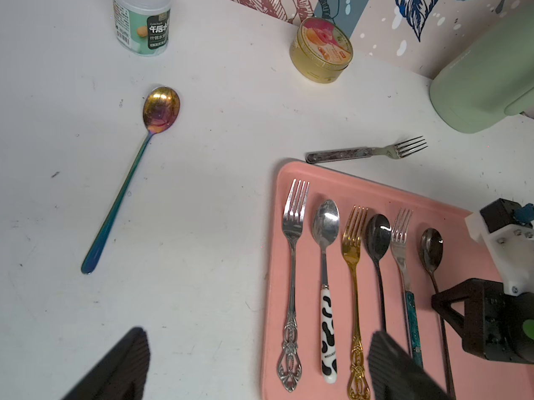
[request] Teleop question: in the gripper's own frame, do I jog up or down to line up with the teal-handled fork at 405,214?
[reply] down
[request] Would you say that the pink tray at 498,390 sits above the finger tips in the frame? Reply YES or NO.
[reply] NO
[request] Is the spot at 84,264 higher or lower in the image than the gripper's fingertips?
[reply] higher
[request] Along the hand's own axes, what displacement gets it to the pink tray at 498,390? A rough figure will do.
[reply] 0.30 m right; 0.29 m down; 0.14 m forward
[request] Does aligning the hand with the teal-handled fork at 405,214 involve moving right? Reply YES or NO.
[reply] YES
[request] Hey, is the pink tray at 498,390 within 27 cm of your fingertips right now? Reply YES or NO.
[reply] NO
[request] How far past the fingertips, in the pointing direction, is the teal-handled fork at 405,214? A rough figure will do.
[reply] 0.29 m
